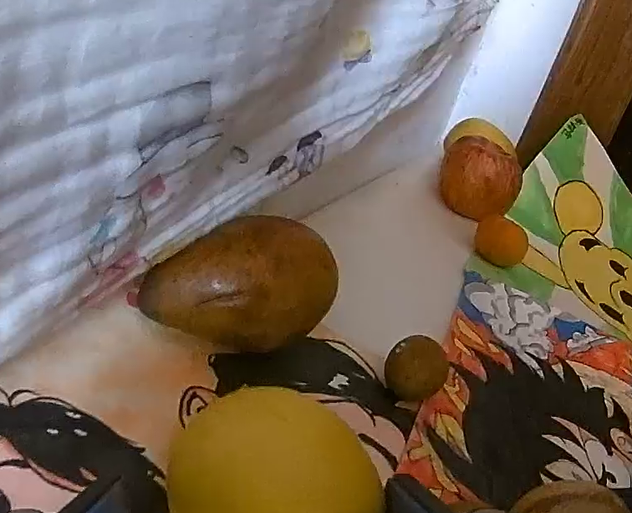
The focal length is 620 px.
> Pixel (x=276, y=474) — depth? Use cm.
It's roughly 12.6 cm from the lens.
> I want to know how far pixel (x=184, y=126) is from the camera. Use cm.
Approximately 15.4 cm.
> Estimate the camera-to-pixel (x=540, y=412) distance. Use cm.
Approximately 28.1 cm.
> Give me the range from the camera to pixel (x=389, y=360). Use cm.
It's roughly 24.9 cm from the lens.
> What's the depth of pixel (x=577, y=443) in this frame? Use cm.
Roughly 27.1 cm from the viewpoint.
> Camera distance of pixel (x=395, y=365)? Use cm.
Its depth is about 24.7 cm.
